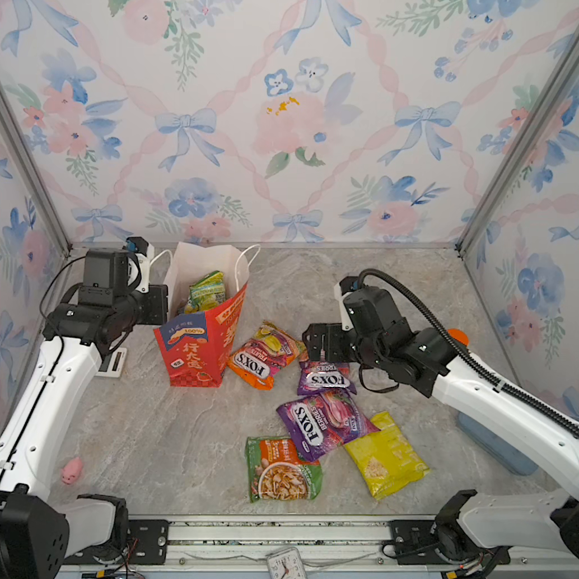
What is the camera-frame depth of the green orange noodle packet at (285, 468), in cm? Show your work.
Edges: (247, 468), (323, 468)
Physical size ~ 15.2 cm
Apparent size = 323 - 247 = 76 px
Focal length ~ 420 px
Depth = focal length * physical size / apparent size = 420 * 15.2 / 76 = 84.0 cm
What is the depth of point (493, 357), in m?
1.004
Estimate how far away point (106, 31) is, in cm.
83.4
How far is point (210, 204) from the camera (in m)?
1.160
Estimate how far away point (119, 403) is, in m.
0.925
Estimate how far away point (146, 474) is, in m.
0.833
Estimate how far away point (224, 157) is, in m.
1.050
